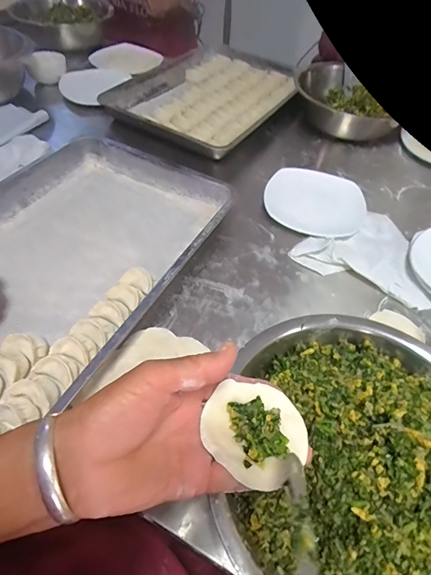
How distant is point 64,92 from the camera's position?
0.88 m

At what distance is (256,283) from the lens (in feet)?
1.76

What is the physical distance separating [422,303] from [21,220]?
2.155ft

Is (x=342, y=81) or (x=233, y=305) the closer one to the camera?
(x=233, y=305)

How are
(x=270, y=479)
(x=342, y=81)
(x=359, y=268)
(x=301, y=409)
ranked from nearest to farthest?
(x=270, y=479) < (x=301, y=409) < (x=359, y=268) < (x=342, y=81)

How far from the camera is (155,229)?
0.62 m

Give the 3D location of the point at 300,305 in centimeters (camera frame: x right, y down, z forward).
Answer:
(12.3, 2.6, 51.8)

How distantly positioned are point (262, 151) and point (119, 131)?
35.3 centimetres

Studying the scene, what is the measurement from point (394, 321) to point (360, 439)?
0.24m

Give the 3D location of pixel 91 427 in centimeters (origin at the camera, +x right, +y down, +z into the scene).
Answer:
(-6.8, 7.6, 19.4)

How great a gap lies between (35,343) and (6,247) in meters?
0.21

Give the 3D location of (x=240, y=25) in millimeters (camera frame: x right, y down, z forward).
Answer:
(105, -1091, 1481)

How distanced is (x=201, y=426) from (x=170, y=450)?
0.101 feet

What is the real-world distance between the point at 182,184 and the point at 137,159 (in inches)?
4.03

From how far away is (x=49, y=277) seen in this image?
53.6 centimetres

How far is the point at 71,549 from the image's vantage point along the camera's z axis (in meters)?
0.34

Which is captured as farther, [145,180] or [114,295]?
[145,180]

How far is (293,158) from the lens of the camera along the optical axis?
0.77 meters

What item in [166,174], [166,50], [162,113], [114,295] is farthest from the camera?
[166,50]

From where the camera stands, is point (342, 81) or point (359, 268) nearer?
point (359, 268)

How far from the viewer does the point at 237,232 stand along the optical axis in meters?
0.61

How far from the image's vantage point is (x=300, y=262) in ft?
1.86

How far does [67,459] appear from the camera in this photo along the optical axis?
0.19m
